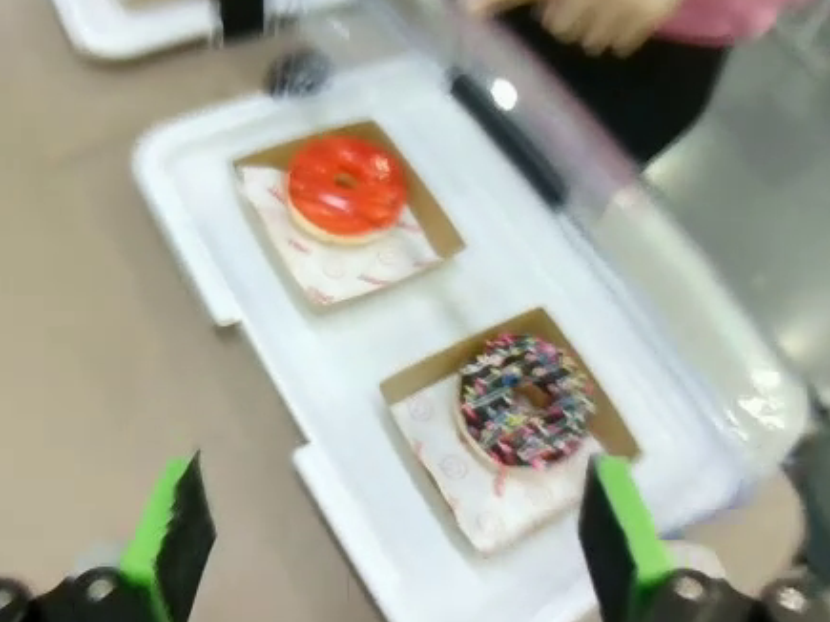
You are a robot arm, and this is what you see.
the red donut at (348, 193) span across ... 8.9 cm
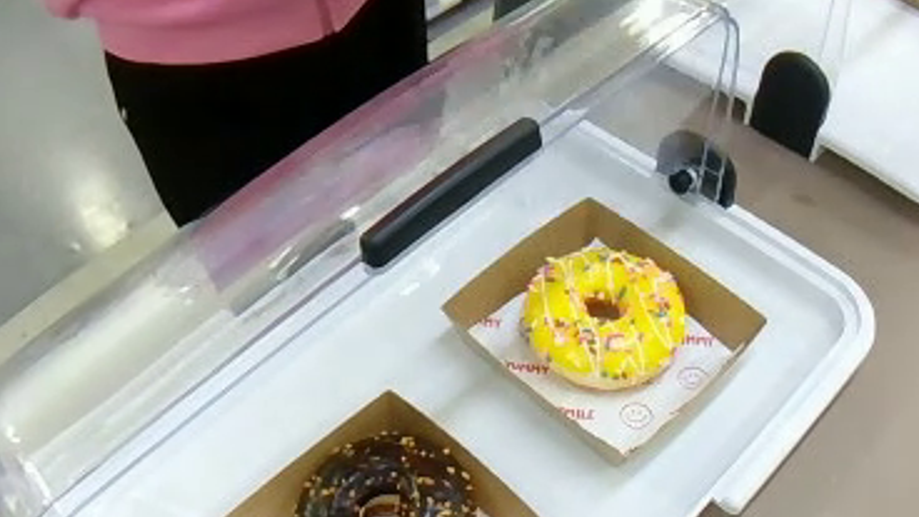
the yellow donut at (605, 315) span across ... 9.3 cm
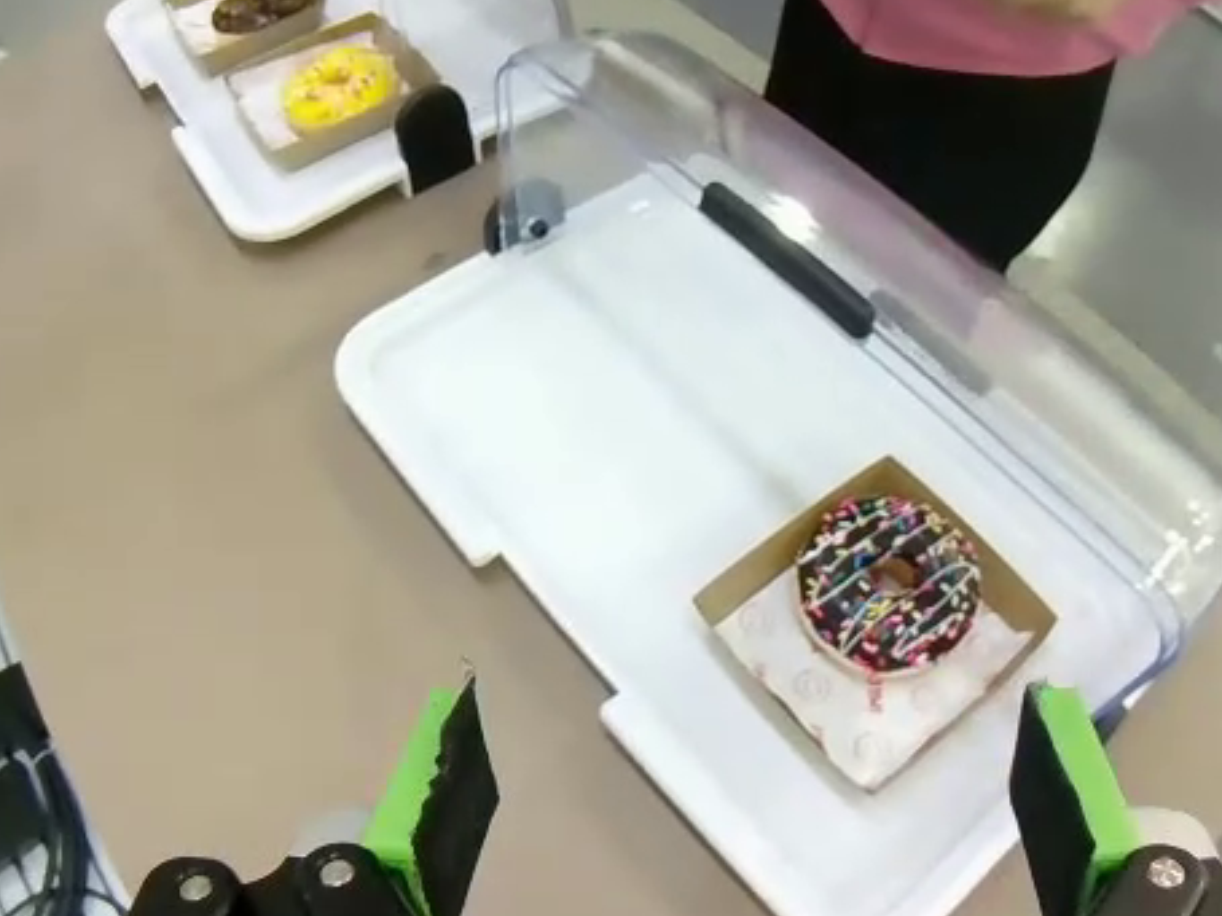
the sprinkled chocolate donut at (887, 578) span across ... 9.4 cm
